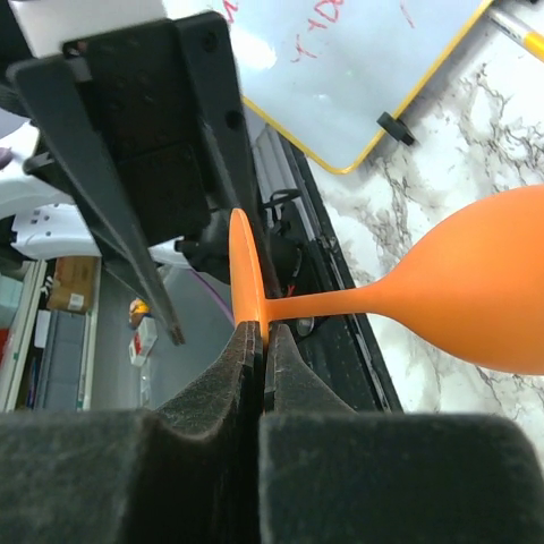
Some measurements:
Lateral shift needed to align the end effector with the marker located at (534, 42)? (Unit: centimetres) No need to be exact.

right by 21 centimeters

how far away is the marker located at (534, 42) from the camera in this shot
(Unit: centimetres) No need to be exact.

approx. 35 centimeters

